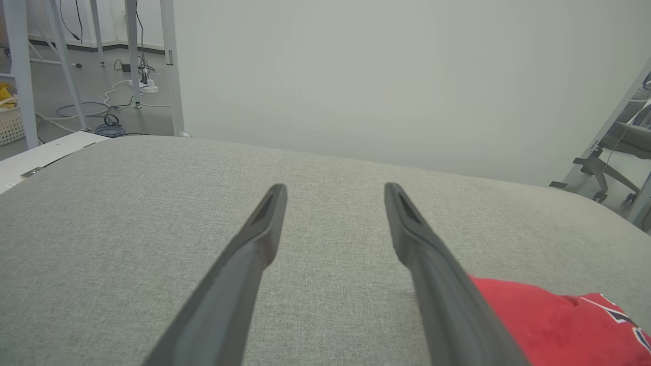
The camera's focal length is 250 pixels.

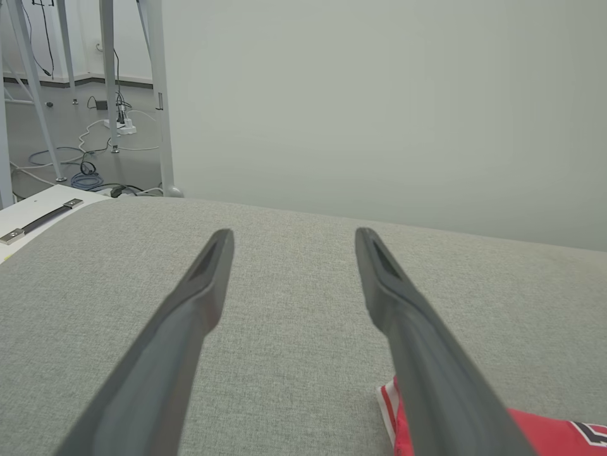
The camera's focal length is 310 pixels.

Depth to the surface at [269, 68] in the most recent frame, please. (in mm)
564 mm.
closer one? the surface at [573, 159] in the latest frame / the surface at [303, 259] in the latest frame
The surface at [303, 259] in the latest frame.
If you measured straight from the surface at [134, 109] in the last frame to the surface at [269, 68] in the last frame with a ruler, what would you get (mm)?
2069 mm.
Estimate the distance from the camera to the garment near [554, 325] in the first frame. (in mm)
185 mm.
